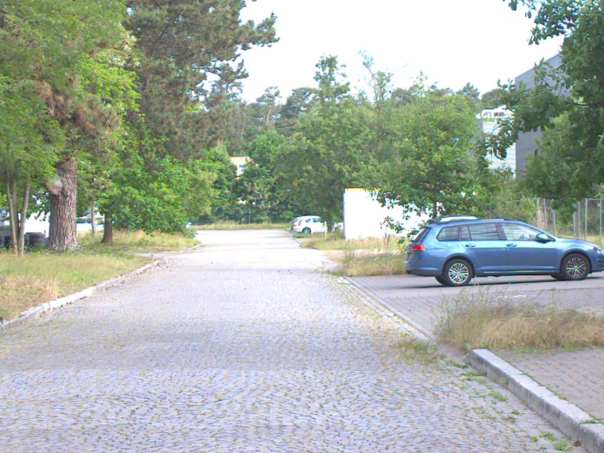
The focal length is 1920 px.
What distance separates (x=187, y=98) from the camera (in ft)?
187

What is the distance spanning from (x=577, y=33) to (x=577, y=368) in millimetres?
5616

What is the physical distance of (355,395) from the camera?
16.7 metres

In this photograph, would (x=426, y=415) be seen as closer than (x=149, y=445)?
No

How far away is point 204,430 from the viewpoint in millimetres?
13830

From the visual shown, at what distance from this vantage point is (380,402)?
1617cm

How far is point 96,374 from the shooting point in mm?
18786

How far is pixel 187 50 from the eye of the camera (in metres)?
58.5

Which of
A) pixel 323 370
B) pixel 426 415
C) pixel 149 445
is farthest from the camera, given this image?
pixel 323 370

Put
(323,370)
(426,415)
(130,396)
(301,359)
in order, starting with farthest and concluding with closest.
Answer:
(301,359), (323,370), (130,396), (426,415)

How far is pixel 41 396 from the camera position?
651 inches

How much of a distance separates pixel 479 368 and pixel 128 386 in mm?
4415

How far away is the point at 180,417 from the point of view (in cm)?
1464

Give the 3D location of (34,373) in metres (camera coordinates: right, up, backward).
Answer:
(-2.67, -1.46, -19.08)

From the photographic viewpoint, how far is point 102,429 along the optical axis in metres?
13.9

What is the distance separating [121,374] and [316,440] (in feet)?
18.7

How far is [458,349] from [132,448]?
1132 cm

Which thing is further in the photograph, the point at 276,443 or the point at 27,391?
the point at 27,391

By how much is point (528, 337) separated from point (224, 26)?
38.5 metres

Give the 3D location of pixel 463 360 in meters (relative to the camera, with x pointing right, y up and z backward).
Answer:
(1.79, -1.48, -21.47)

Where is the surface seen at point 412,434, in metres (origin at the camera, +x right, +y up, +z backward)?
(0.80, -1.50, -13.99)

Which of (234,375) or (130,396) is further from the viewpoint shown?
(234,375)

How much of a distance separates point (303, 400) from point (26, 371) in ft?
14.3
